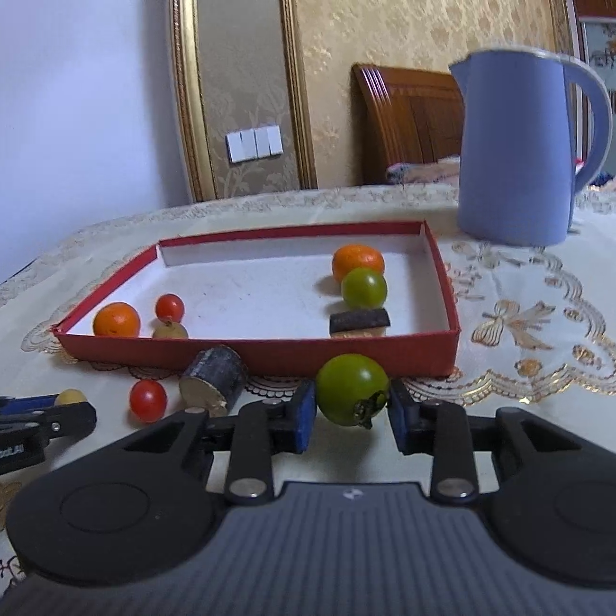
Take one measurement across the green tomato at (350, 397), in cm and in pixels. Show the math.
Physical span ~ 2.9 cm
Opposite edges: (347, 425), (355, 354)
Apparent span = sqrt((355 - 347)**2 + (425 - 354)**2) = 71 px
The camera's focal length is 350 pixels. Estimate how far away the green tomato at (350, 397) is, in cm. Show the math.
Depth = focal length * physical span / apparent span = 350 * 2.9 / 71 = 14.3 cm
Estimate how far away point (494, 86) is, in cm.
31.4
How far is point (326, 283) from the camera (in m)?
0.318
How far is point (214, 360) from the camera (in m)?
0.189
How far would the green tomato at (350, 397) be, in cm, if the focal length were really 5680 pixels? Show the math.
Depth = focal length * physical span / apparent span = 5680 * 2.9 / 71 = 232.0 cm
